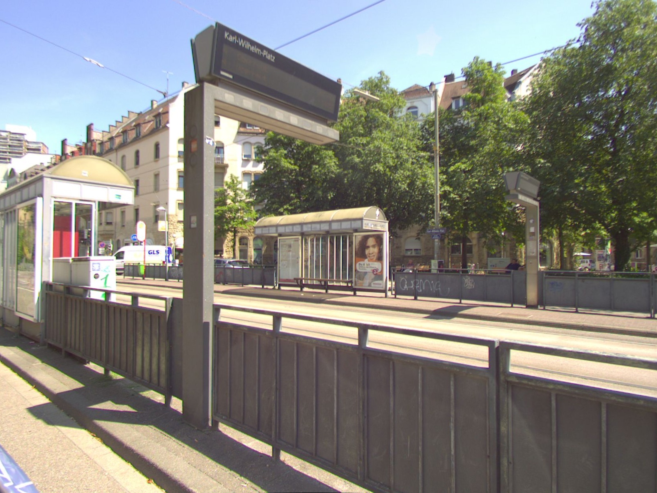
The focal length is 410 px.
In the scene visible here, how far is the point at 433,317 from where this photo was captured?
9.96 m

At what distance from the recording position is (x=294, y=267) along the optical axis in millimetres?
16155

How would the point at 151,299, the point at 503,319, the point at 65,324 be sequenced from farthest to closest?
the point at 151,299
the point at 503,319
the point at 65,324

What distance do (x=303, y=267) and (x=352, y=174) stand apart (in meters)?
12.1

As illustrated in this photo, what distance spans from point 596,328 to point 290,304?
8.02 m

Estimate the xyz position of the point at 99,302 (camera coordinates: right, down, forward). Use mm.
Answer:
(-2600, 623, 4572)

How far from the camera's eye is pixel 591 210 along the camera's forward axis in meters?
18.6

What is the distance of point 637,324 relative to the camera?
8.08m

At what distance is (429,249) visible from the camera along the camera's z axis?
4284 centimetres

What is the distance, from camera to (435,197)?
941 inches

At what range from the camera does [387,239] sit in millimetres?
13447

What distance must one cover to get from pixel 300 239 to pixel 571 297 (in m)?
9.18

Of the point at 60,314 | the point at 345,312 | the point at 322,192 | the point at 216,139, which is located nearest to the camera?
the point at 216,139

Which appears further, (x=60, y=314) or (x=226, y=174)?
(x=226, y=174)

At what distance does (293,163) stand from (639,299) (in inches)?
908

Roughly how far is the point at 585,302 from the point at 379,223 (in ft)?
19.2

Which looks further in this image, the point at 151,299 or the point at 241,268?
the point at 241,268

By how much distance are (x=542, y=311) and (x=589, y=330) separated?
5.79 feet

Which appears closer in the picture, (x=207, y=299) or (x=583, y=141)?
(x=207, y=299)

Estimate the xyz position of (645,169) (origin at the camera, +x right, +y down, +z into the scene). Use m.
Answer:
(12.76, -3.01, 16.92)

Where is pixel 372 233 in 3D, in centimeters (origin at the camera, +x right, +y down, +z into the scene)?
(146, -43, 1374)

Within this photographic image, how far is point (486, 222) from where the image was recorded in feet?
81.3

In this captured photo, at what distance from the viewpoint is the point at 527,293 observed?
10736 mm
